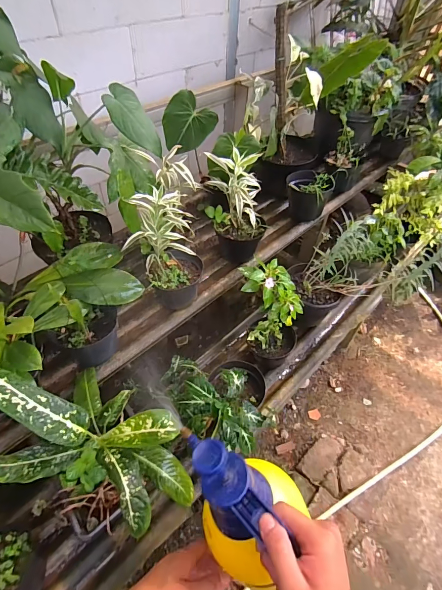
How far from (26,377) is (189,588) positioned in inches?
19.01

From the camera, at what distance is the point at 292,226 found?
1.358 meters

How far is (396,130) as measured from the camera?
1747mm

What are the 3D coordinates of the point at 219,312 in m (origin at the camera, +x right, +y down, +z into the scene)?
(-0.012, 0.106, 2.044)

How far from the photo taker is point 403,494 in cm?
138.1

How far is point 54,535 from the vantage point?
35.67 inches

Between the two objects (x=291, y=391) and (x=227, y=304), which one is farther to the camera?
(x=227, y=304)

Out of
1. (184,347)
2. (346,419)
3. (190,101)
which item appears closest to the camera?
(190,101)

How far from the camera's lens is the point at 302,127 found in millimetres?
2256

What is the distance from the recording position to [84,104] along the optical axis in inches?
54.22

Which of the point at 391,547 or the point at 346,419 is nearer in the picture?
the point at 391,547

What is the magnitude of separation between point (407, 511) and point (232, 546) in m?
1.317

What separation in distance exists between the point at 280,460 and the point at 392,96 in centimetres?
165.1

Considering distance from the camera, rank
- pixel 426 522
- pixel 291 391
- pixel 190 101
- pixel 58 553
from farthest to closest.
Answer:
pixel 426 522, pixel 291 391, pixel 190 101, pixel 58 553

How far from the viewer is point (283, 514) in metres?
0.324

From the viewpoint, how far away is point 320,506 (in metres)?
1.341

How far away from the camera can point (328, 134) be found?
1508 mm

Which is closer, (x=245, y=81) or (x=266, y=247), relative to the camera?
(x=266, y=247)

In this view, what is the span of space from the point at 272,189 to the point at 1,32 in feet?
3.419

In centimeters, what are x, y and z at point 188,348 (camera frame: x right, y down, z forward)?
(-18.6, 30.0, 187.0)

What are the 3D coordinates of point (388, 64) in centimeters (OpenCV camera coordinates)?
(68.9, -94.9, 134.1)

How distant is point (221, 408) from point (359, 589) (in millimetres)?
944

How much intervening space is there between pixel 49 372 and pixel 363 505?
1288mm
